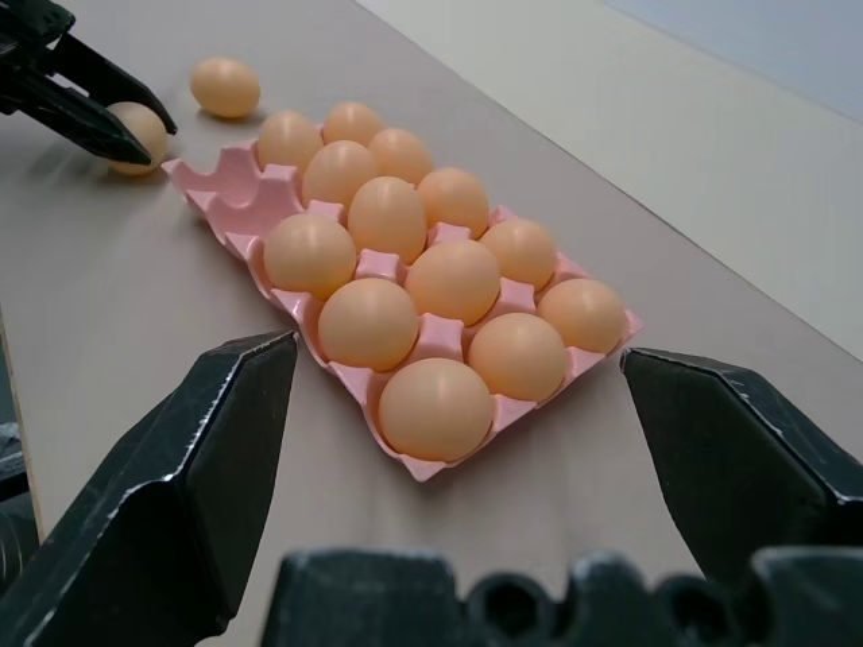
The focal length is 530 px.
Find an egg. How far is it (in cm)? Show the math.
Pixel: (436, 407)
Opposite edges: (378, 410), (492, 410)
Apparent span = 492 - 378 = 114 px
Physical span ≈ 4.3 cm
Distance from the camera = focal length · physical span / apparent span = 530 · 4.3 / 114 = 20.0 cm
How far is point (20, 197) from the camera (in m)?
0.308
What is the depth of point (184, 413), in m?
0.064
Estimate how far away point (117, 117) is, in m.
0.301
